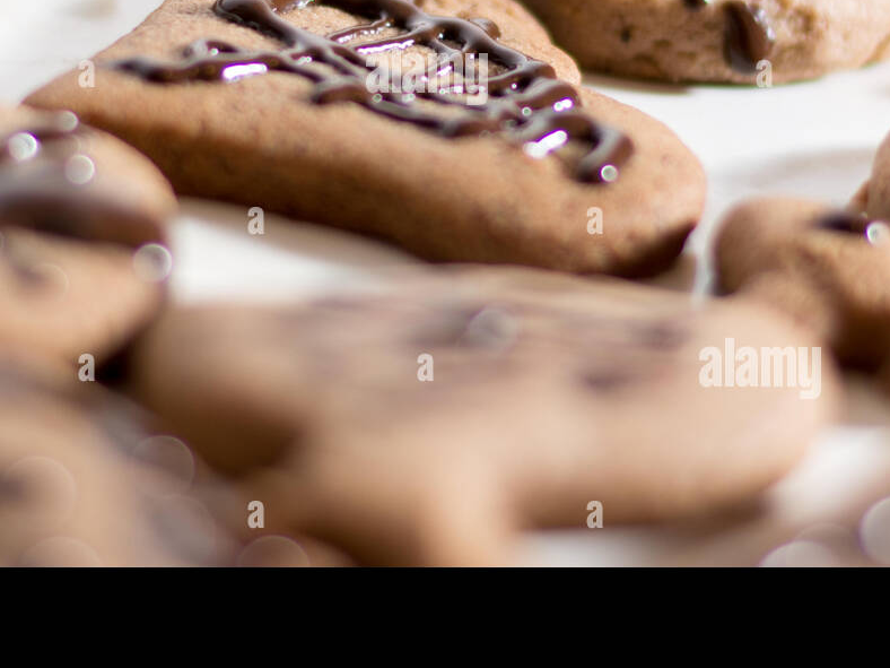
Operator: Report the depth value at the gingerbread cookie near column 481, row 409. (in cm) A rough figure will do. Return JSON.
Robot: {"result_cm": 18}
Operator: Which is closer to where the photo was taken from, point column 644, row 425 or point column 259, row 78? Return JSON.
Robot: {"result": "point column 644, row 425"}
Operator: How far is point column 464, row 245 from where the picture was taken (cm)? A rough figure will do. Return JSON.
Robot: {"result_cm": 21}
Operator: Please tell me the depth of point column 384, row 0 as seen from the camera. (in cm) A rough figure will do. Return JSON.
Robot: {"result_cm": 24}
